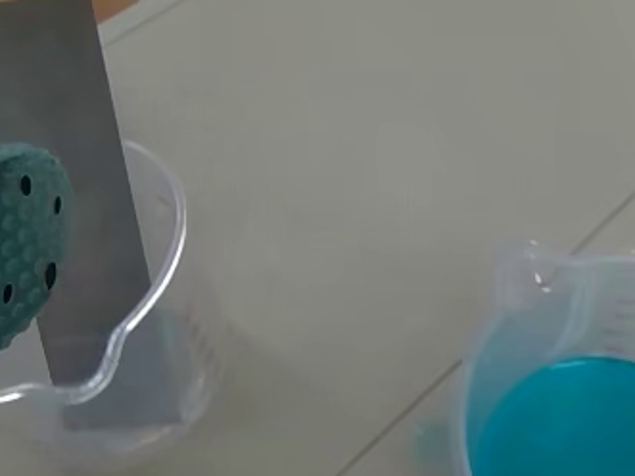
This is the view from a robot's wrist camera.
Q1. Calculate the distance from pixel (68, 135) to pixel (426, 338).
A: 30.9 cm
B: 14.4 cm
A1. B

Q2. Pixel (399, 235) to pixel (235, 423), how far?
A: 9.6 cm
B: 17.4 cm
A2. A

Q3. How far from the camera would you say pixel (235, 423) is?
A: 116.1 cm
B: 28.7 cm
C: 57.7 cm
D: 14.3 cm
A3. B

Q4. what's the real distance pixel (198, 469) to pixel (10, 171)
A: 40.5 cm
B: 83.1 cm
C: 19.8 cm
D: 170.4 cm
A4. C

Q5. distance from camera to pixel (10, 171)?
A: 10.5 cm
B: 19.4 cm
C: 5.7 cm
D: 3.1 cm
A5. A

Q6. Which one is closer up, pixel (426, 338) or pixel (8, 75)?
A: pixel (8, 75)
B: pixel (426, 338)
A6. A

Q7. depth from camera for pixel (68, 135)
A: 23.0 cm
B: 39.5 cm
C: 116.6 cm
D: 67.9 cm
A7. A

